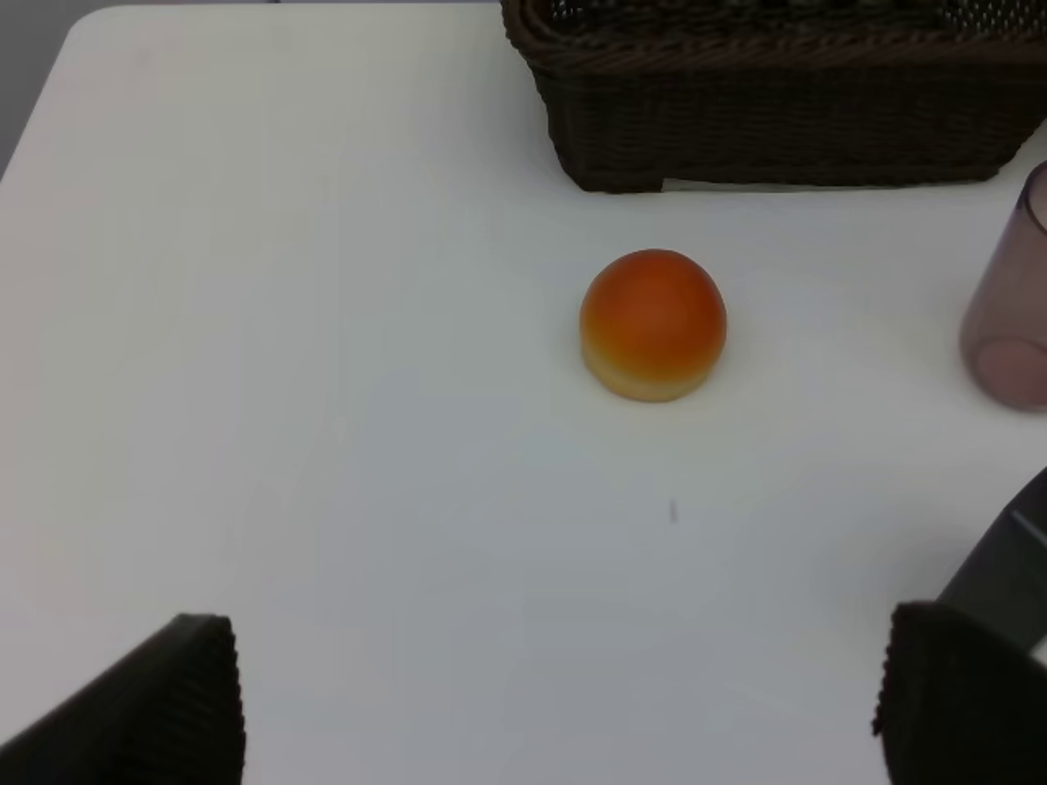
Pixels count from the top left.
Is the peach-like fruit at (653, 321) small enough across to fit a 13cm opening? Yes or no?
yes
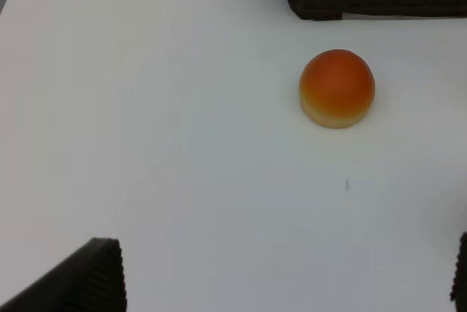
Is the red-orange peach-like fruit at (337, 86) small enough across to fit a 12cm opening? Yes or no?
yes
